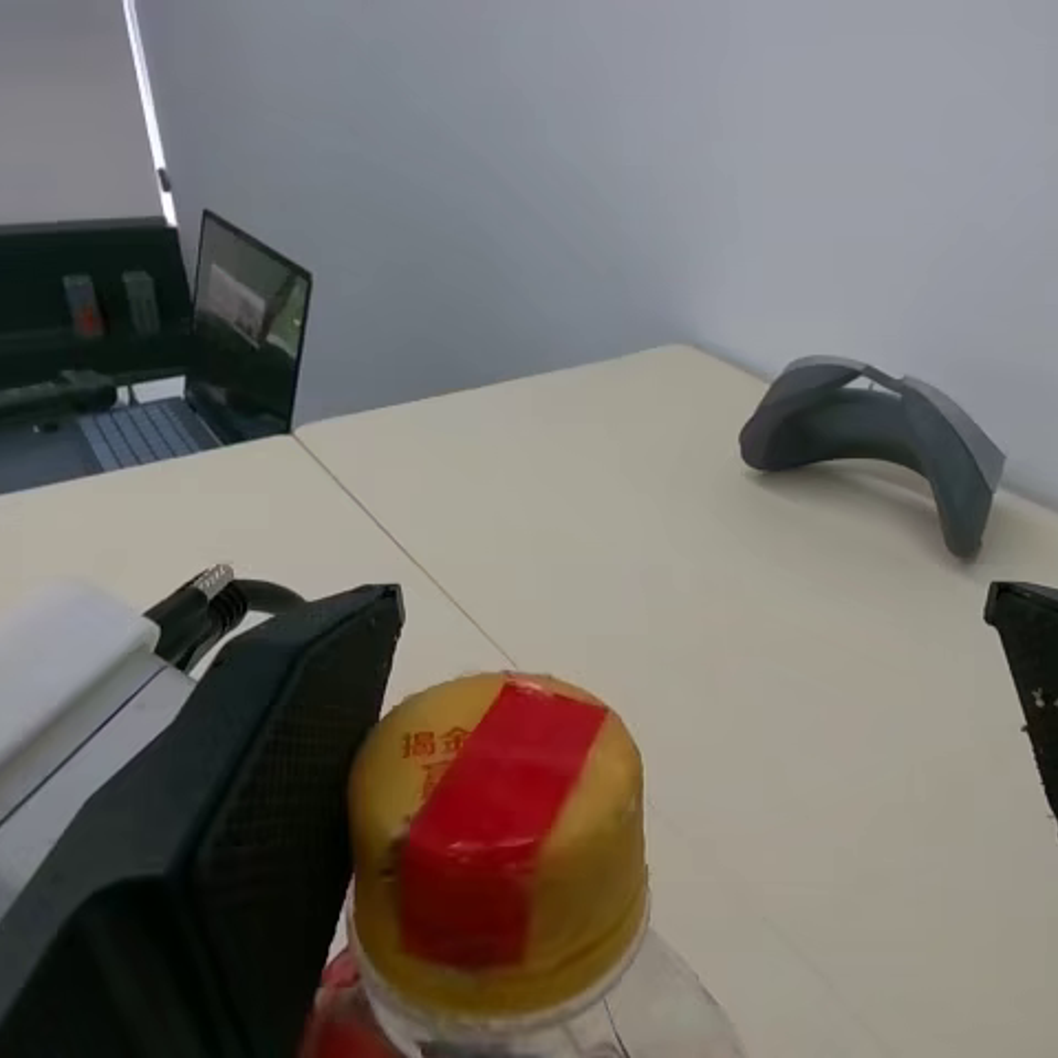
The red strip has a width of 11mm.
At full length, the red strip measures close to 25mm.
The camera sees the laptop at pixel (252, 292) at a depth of 875mm.
